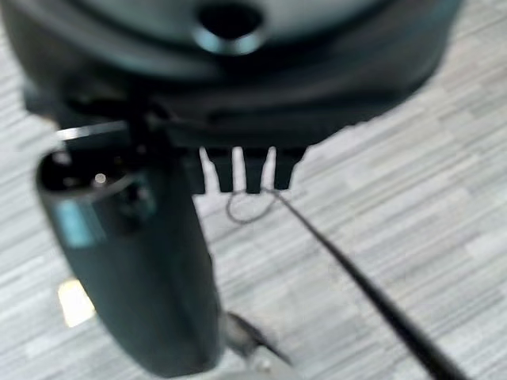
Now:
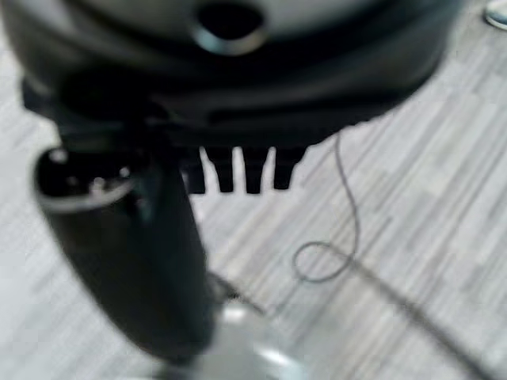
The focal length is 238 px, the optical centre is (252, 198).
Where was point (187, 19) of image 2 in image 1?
on the gripper
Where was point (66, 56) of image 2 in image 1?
on the gripper
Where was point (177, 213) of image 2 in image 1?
on the gripper
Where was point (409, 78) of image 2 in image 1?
on the gripper
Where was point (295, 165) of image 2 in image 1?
on the gripper
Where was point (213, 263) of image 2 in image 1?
hidden
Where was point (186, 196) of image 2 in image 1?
on the gripper
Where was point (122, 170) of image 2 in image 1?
on the gripper
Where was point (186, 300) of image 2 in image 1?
on the gripper
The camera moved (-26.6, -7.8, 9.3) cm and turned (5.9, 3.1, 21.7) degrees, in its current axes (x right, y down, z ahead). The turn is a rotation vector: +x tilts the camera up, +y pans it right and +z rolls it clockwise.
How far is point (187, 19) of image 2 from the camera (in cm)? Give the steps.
In image 1: it moves with the camera, so can't triangulate
Depth ≈ 4.1 cm
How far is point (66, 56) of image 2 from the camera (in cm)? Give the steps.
In image 1: it moves with the camera, so can't triangulate
Depth ≈ 4.4 cm
